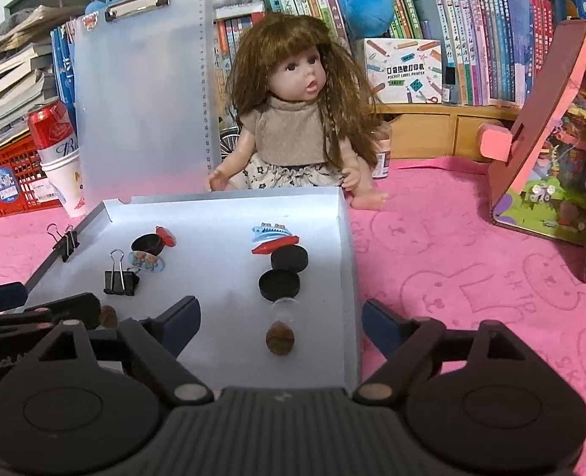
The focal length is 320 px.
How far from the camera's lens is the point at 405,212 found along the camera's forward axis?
1.115 ft

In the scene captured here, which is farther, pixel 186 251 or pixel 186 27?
pixel 186 27

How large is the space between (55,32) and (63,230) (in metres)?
0.315

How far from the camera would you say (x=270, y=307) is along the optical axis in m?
0.242

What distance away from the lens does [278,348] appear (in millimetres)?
199

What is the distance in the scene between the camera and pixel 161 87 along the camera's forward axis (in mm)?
356

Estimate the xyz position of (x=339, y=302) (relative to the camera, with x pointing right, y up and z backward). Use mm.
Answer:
(36, -50, -240)

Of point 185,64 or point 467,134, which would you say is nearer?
point 185,64

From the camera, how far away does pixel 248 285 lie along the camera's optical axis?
0.862 feet

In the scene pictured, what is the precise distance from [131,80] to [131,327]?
0.402m

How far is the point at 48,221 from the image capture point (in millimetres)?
400

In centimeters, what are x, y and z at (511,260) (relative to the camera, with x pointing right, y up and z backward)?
(21.4, -2.4, -25.6)

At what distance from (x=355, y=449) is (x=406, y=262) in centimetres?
24.9

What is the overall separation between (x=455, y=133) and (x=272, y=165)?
0.281 m

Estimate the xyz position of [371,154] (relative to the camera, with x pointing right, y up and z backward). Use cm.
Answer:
(9.4, 10.0, -36.1)

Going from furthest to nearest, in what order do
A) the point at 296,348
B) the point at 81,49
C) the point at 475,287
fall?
the point at 81,49 > the point at 475,287 > the point at 296,348

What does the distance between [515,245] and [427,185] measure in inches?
5.93

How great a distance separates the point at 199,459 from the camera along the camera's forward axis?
0.128 feet

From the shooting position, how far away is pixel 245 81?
319 mm

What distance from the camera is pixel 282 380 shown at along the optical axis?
0.620 feet

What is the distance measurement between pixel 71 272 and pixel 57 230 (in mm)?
150

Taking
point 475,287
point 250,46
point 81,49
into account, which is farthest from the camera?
point 81,49

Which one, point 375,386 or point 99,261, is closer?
point 375,386
